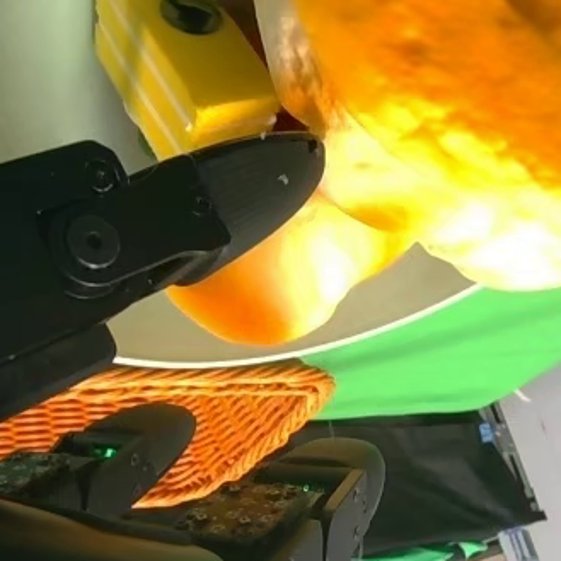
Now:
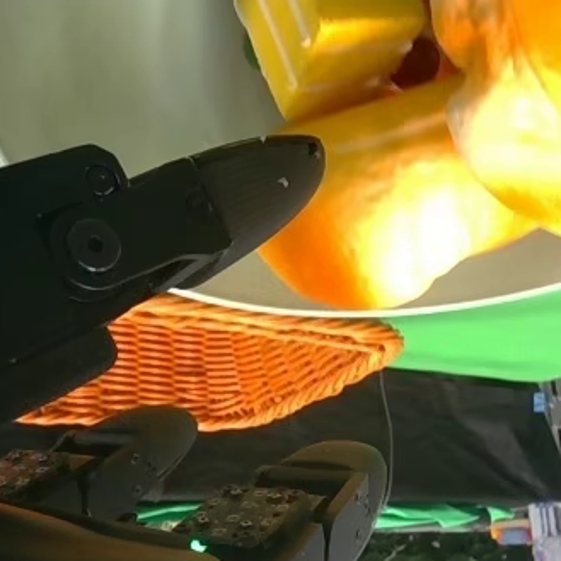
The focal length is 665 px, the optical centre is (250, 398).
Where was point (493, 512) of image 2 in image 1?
[466, 547]
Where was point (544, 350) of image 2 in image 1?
[472, 377]
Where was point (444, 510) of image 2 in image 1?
[418, 553]
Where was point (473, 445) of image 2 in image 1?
[432, 485]
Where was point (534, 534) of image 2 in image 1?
out of view
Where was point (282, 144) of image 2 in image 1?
on the gripper
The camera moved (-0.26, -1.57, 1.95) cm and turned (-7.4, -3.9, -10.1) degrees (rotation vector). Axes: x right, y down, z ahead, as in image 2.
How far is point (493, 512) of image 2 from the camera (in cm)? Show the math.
Same point in image 1: (466, 547)
Lens distortion: small
Corrected for the turn = (466, 547) rotated by (7.4, 3.9, 10.1) degrees = (489, 501)
Parallax in y = 501 - 512 = -11 px
Pixels from centre = 501 - 398 = 103 px
Depth = (focal length · move down - pixels from centre · move ahead) / parallax = (665 · (-1.57) - 103 · 1.95) / (-11) = (-1044.05 - 200.85) / (-11) = -1244.9 / (-11) = 113.2 cm
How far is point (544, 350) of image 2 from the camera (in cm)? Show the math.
Same point in image 1: (472, 377)
Lens distortion: small
Corrected for the turn = (472, 377) rotated by (7.4, 3.9, 10.1) degrees = (534, 334)
Parallax in y = 334 - 350 = -16 px
Pixels from centre = 334 - 398 = -64 px
Depth = (focal length · move down - pixels from centre · move ahead) / parallax = (665 · (-1.57) - (-64) · 1.95) / (-16) = (-1044.05 - (-124.8)) / (-16) = -919.25 / (-16) = 57.5 cm
